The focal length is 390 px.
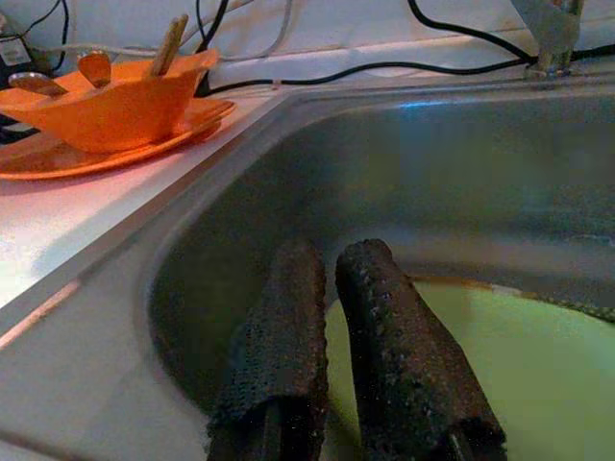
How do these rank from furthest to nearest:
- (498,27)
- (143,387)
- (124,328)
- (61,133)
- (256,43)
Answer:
1. (256,43)
2. (498,27)
3. (61,133)
4. (124,328)
5. (143,387)

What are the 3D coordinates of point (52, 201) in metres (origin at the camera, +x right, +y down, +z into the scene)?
(-0.184, -0.019, 0.278)

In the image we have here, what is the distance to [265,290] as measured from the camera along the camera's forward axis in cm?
7.7

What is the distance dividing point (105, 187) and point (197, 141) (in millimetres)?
94

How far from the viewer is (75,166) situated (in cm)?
31.9

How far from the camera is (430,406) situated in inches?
2.18

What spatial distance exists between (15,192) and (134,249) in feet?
0.584

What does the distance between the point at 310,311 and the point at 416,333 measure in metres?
0.018

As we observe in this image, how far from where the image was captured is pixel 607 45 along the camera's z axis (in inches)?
15.20

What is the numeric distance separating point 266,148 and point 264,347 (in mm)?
280

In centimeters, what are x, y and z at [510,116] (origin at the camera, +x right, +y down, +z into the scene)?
(19.1, -10.4, 36.0)

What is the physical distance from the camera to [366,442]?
63 mm

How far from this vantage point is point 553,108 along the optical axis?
1.136 ft

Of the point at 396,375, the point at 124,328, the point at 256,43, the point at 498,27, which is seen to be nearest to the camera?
the point at 396,375

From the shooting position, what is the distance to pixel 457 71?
0.420 metres

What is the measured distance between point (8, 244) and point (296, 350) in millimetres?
242

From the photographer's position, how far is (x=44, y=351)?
0.472 feet

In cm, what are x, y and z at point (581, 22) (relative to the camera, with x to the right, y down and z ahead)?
(27.9, -20.9, 39.0)

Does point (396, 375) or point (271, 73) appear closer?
point (396, 375)

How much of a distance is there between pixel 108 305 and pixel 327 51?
413 millimetres

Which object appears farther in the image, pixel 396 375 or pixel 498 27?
pixel 498 27

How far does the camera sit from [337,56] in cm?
46.7

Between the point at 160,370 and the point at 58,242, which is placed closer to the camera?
the point at 160,370
